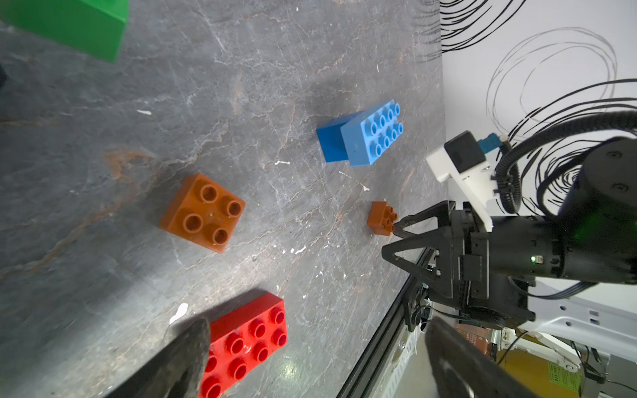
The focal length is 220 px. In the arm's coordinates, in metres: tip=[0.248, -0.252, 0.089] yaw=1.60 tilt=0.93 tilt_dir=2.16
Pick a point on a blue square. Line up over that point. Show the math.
Blue square: at (330, 147)
Spot straight below the gripper: (225, 279)
Error right in the image: about 0.098 m
Error up in the image: about 0.094 m
Image right, in the arm's axes = (cos(yaw), sin(yaw)) = (cos(1.60), sin(1.60)) = (-0.029, 1.000)
Image up, in the arm's axes = (-sin(yaw), cos(yaw)) = (-1.000, -0.029)
Move = error right * image right + error up * image up = 0.098 * (-0.029, 1.000) + 0.094 * (-1.000, -0.029) = (-0.097, 0.095) m
Goal = tip + move = (0.248, -0.252) + (-0.097, 0.095) = (0.151, -0.157) m
Distance to move = sqrt((-0.097)^2 + 0.095^2) = 0.136 m
Already lined up (within 0.02 m)? 0.136 >= 0.02, so no
